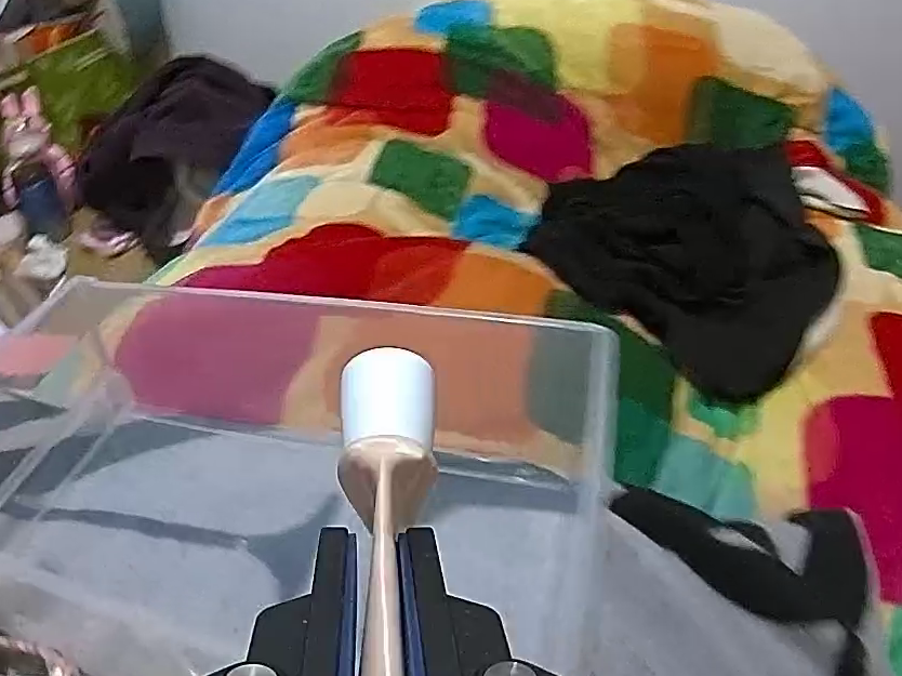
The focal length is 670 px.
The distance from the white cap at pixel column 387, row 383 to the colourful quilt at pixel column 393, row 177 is 558 mm.
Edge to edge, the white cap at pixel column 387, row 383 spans 22 mm.
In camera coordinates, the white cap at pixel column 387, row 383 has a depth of 155 mm.
